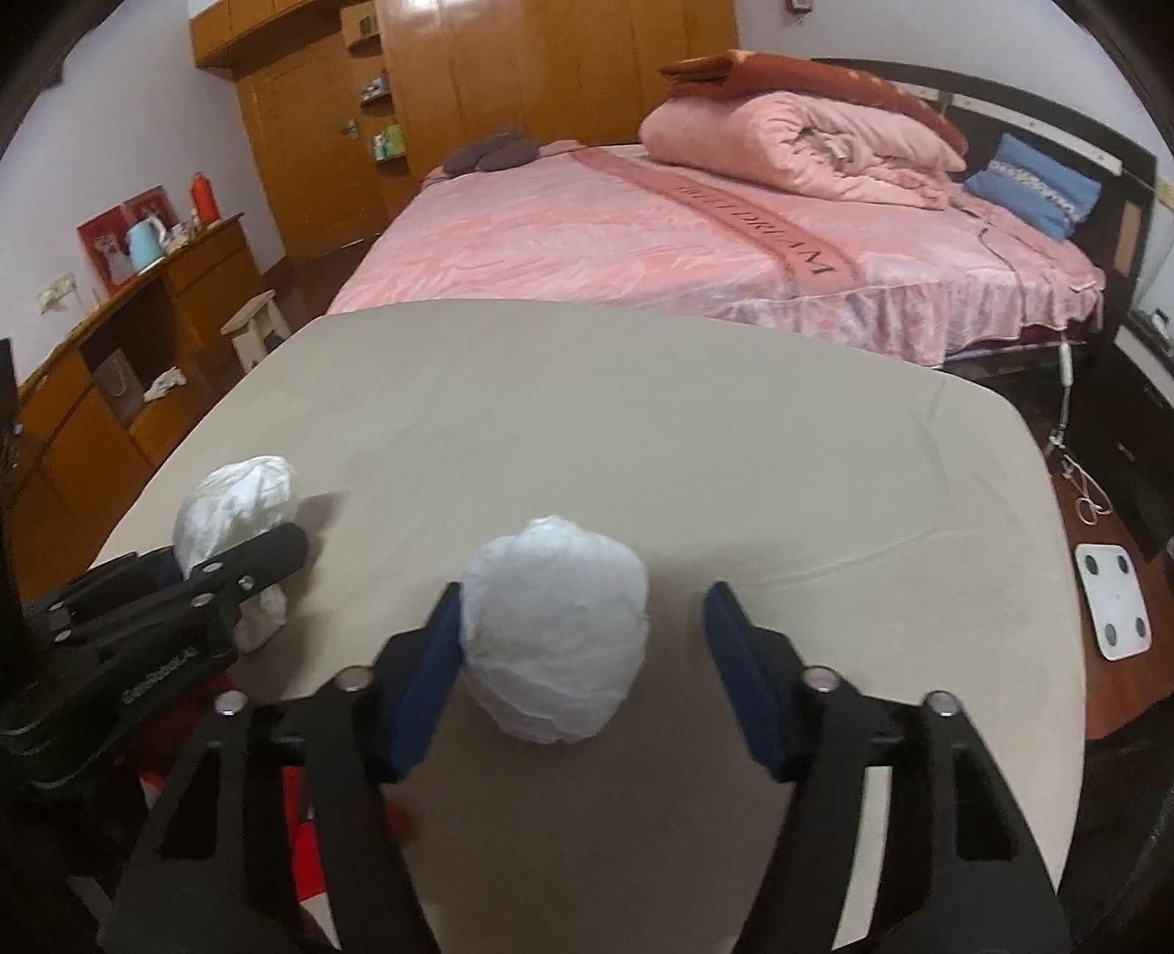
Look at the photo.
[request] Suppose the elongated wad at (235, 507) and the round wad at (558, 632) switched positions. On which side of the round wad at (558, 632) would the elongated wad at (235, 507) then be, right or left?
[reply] Right.
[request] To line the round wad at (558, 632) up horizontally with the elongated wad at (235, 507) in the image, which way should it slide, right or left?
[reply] Left.
